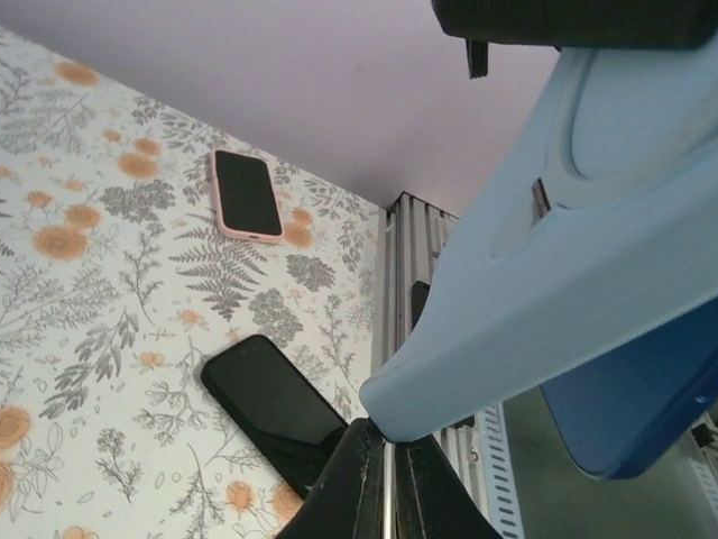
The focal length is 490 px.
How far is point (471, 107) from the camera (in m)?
0.713
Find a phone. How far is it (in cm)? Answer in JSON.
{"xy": [290, 421], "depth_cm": 41.4}
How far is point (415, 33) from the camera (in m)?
0.647
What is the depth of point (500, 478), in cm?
49.7
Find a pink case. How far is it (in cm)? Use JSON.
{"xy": [240, 235], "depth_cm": 54.2}
